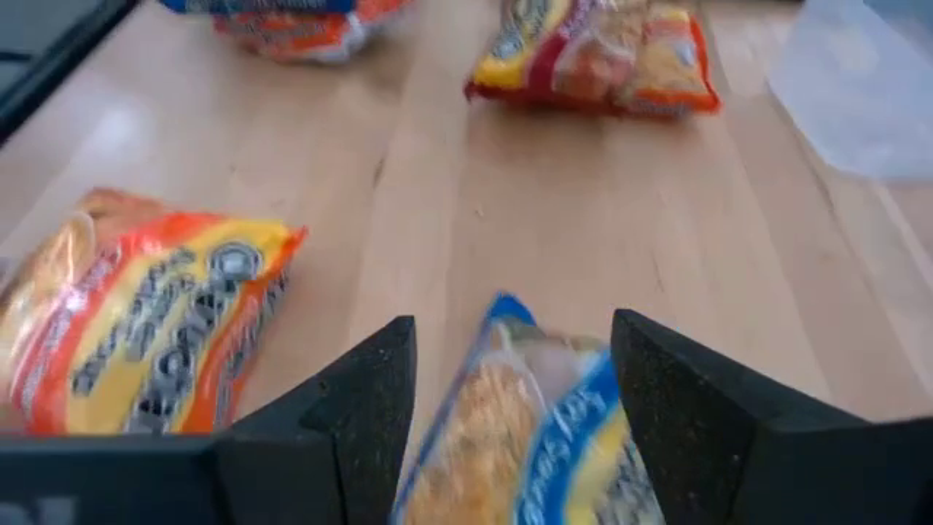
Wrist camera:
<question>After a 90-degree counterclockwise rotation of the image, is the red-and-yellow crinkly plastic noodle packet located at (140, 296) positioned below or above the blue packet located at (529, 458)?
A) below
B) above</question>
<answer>A</answer>
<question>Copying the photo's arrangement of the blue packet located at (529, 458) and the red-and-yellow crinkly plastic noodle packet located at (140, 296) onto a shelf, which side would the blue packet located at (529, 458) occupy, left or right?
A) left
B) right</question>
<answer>B</answer>
